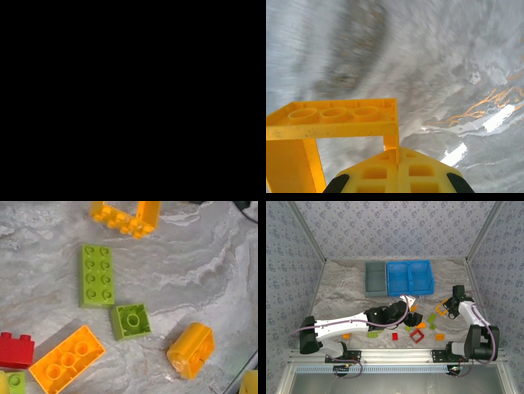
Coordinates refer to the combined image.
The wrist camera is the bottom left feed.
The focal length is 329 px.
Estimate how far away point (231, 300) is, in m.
0.408
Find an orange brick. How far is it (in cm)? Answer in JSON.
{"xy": [67, 361], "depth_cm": 28.8}
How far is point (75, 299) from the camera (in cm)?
33.4
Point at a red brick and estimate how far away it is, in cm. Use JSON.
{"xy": [12, 351], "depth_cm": 26.3}
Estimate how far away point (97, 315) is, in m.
0.336
